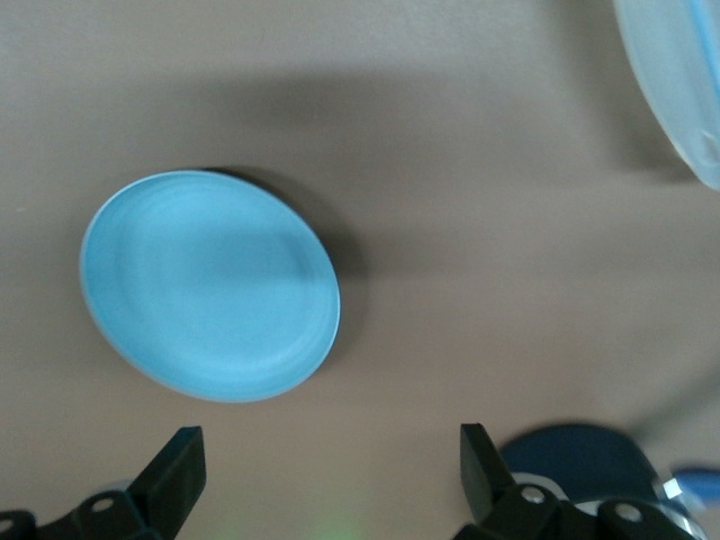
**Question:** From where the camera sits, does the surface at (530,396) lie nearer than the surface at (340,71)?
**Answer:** No

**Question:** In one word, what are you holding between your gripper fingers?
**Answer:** Nothing

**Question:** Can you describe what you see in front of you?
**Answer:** A light blue plate sits on a plain greyish-beige surface, with part of a translucent item at the top right, a dark rounded object at the bottom right, and my black gripper fingers along the bottom edge.

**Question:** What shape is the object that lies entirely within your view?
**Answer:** It is round, looking slightly oval from this angle.

